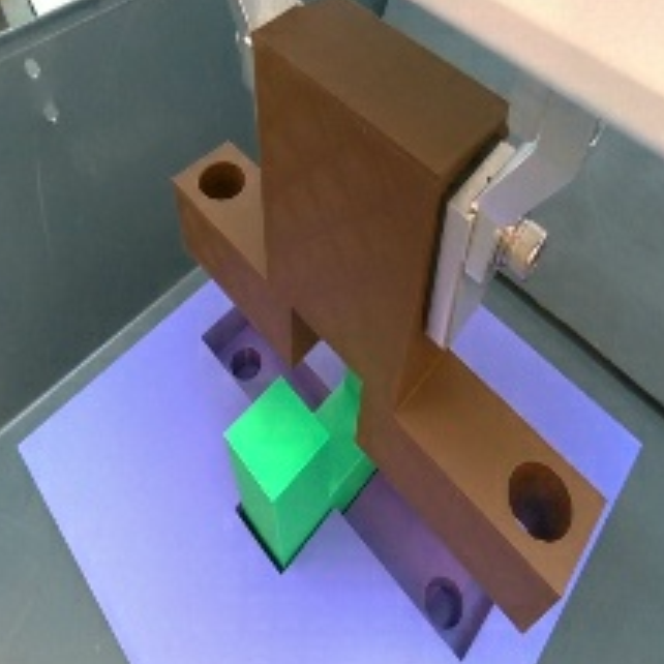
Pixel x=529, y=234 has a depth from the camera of 10cm.
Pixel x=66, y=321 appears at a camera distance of 32cm.
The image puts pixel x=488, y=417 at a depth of 15cm.
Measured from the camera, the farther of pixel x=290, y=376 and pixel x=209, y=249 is pixel x=290, y=376.
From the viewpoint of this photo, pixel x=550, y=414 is 26cm away.
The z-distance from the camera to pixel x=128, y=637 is 20cm.
